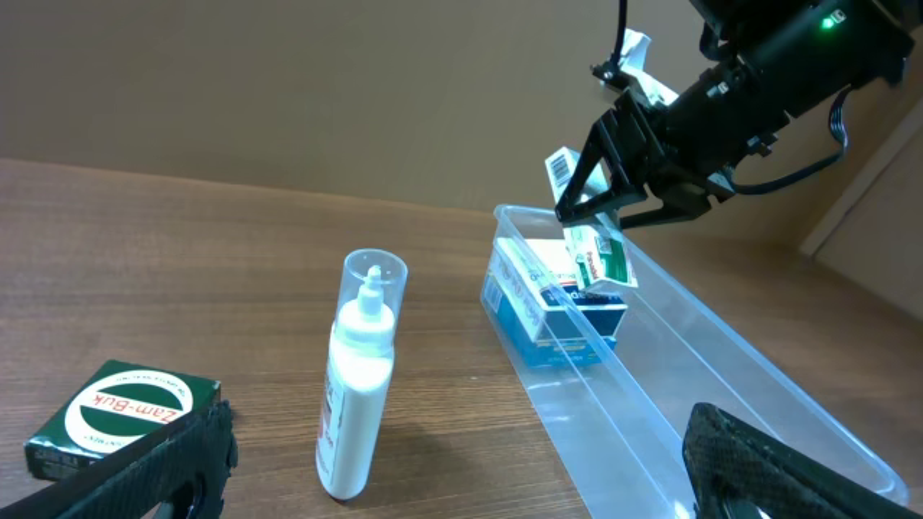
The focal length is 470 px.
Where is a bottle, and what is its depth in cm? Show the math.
Pixel: (361, 358)
Opposite edges: (326, 370), (389, 379)
Size in the image = √((389 - 326)² + (379 - 370)²) = 64 px
Physical size ≈ 3.0 cm
Distance = focal length × physical size / size in the image = 470 × 3.0 / 64 = 22.0 cm
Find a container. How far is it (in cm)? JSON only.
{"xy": [613, 404], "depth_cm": 27.2}
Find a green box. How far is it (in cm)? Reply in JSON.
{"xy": [133, 397], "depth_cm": 25.3}
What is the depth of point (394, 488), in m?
0.276
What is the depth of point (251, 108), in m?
0.523
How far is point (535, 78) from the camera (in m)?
0.598
